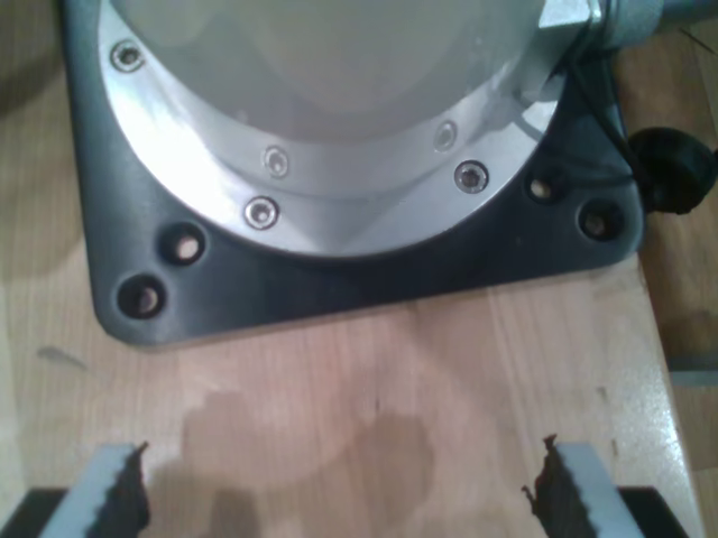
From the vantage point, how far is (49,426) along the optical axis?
17.6 centimetres

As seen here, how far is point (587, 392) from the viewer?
178mm

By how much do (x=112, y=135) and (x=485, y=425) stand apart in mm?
123

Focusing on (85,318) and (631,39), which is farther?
(85,318)

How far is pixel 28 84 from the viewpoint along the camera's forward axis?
0.622 ft

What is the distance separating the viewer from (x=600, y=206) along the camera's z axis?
18.1 cm

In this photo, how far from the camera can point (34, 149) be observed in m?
0.187

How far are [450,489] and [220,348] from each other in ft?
0.227

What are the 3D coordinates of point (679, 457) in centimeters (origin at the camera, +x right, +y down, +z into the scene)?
(8.2, 4.7, 17.7)

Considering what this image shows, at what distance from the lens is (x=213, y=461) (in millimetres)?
175

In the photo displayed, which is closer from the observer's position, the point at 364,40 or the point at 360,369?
the point at 364,40

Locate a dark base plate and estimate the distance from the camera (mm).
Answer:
[338, 294], 177 mm

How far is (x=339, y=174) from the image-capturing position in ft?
0.520

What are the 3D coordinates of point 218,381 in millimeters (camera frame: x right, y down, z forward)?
(-37, 28, 178)

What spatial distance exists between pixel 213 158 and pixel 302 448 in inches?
3.02

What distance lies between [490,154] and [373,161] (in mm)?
34

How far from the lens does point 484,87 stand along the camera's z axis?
0.473 ft
